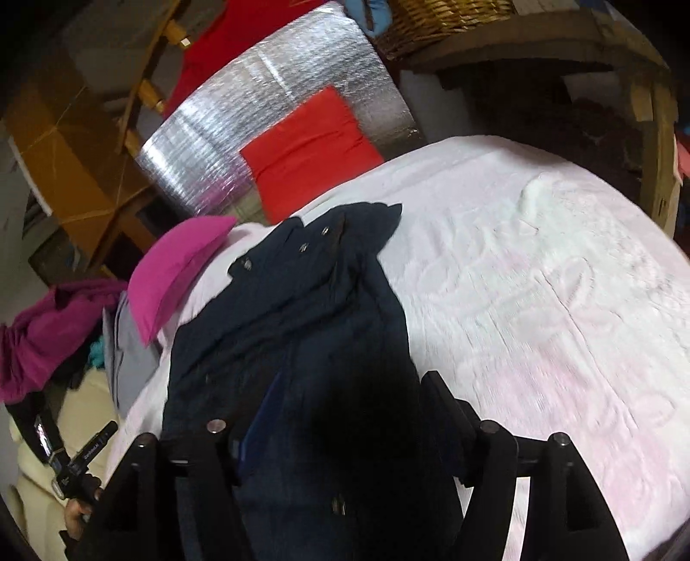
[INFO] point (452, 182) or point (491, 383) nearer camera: point (491, 383)
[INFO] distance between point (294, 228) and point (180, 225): 16.5 inches
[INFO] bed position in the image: (538, 268)
